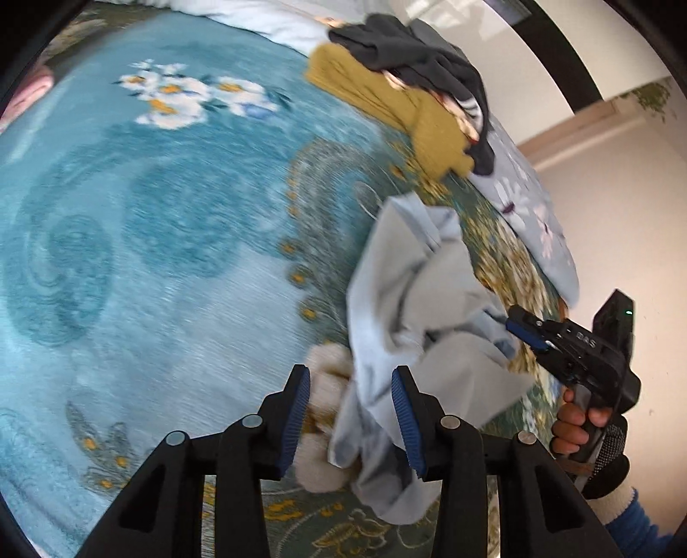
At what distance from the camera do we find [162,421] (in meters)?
0.122

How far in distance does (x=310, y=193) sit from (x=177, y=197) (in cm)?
12.2

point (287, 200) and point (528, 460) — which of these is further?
point (287, 200)

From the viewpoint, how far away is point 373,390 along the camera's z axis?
17.3 cm

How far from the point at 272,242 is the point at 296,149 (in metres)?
0.119

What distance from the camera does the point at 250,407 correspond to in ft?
0.506

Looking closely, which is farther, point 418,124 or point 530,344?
point 418,124

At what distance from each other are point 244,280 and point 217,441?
128 millimetres

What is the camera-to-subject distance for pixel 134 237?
0.456 ft

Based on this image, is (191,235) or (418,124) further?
(418,124)

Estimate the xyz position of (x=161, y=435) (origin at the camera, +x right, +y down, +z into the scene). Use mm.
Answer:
(-114, 82, 118)

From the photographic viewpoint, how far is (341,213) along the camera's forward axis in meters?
0.249

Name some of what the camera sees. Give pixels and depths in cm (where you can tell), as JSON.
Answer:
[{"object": "crumpled pale blue garment", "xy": [411, 326]}, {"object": "floral bedspread", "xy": [163, 240], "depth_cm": 15.2}]

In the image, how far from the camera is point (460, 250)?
27.4 centimetres

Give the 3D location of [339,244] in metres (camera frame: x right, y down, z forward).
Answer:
(-0.007, -0.052, 0.237)

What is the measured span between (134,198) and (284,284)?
143mm

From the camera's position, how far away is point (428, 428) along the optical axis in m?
0.077

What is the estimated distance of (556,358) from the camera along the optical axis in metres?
0.233
